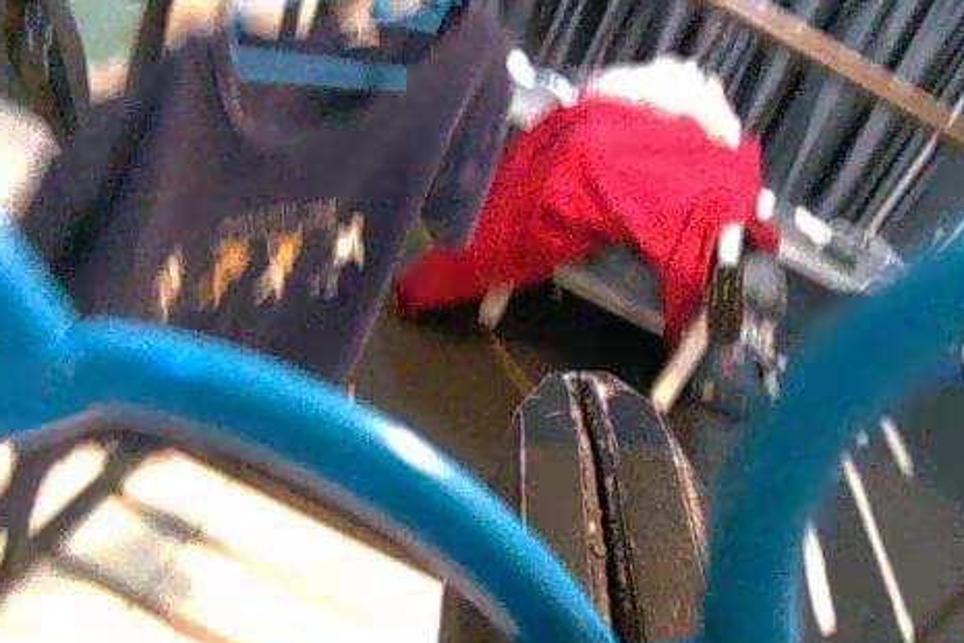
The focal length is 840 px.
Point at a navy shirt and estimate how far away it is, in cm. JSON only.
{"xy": [241, 212], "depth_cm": 64.0}
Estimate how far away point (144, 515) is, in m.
1.098
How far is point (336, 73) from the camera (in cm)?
60.8
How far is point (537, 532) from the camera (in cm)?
7.6
